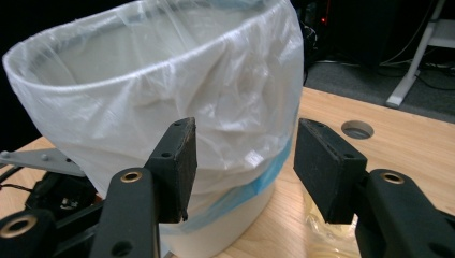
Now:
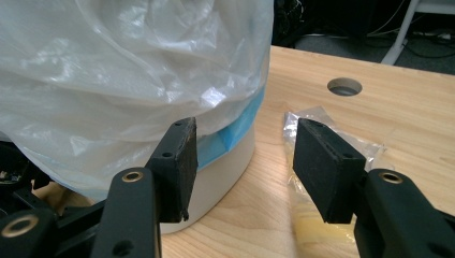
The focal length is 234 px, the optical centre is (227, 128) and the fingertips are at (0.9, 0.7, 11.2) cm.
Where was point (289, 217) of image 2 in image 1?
[305, 253]
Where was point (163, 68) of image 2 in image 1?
[222, 143]
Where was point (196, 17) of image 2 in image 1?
[247, 102]
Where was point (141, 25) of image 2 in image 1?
[212, 116]
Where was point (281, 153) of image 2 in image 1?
[298, 191]
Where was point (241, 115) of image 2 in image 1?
[270, 165]
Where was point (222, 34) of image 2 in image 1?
[263, 110]
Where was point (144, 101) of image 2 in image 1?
[210, 170]
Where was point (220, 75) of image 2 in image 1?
[259, 141]
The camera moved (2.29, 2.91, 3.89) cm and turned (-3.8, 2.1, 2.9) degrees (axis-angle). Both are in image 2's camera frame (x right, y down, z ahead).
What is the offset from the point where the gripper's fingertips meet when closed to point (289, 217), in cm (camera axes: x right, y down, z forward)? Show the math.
Same point in image 1: (305, 253)
Lens distortion: small
Corrected for the turn = (305, 253) rotated by (3.8, -2.1, -2.9) degrees = (299, 229)
Disparity in y = 229 - 217 = 12 px
Pixels from centre = 229 - 128 = 101 px
Depth = (focal length * move down - pixels from centre * move ahead) / disparity = (234 * 2.91 - 101 * 3.89) / 12 = (680.94 - 392.89) / 12 = 288.05 / 12 = 24.0 cm
Right of the camera = (x - centre x) * depth / focal length = (289 - 227) * 24.0 / 234 = 6.4 cm
Down from the camera = (y - centre y) * depth / focal length = (217 - 128) * 24.0 / 234 = 9.1 cm
From the fingertips = (right, down, depth) - fingertips = (6.4, 9.1, 24.0) - (0.9, 0.7, 11.2) = (5.5, 8.4, 12.8) cm
Between the fingers? no
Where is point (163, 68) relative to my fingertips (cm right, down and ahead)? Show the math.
Same point in image 1: (222, 143)
Lens distortion: small
Corrected for the turn = (222, 143) rotated by (3.8, -2.1, -2.9) degrees = (214, 128)
Disparity in y = 128 - 68 = 60 px
Pixels from centre = 128 - 128 = 0 px
Depth = (focal length * move down - pixels from centre * move ahead) / disparity = (234 * 2.91 - 0 * 3.89) / 60 = (680.94 - 0) / 60 = 680.94 / 60 = 11.3 cm
Right of the camera = (x - centre x) * depth / focal length = (163 - 227) * 11.3 / 234 = -3.1 cm
Down from the camera = (y - centre y) * depth / focal length = (68 - 128) * 11.3 / 234 = -2.9 cm
From the fingertips = (right, down, depth) - fingertips = (-3.1, -2.9, 11.3) - (0.9, 0.7, 11.2) = (-4.0, -3.6, 0.1) cm
Between the fingers? no
